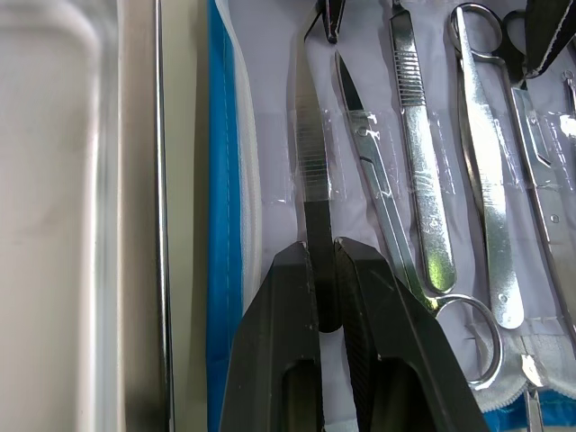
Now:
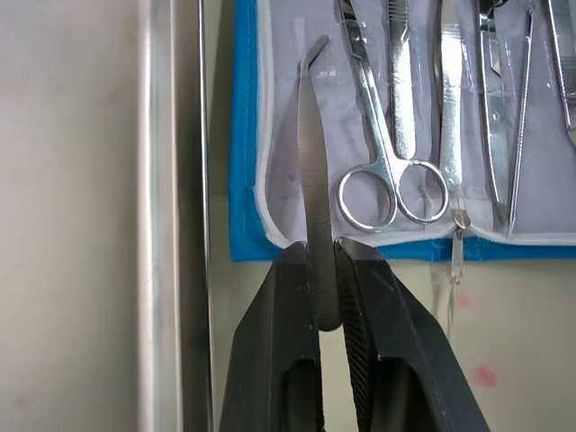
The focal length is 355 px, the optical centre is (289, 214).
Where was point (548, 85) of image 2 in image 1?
out of view
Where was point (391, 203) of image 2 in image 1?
hidden
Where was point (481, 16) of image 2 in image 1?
[512, 89]
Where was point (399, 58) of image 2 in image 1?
[418, 150]
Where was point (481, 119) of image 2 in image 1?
[536, 222]
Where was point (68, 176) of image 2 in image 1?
out of view
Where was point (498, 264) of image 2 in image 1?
out of view
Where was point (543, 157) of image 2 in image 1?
out of view
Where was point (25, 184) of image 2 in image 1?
out of view
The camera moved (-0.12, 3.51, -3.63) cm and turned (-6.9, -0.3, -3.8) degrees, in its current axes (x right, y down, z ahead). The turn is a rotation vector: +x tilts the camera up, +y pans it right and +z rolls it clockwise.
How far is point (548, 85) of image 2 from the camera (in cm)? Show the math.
Match in image 1: out of view, so can't triangulate
Estimated depth: about 15.5 cm
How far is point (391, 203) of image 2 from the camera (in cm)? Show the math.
Match in image 1: hidden, so can't triangulate
Estimated depth: about 14.0 cm
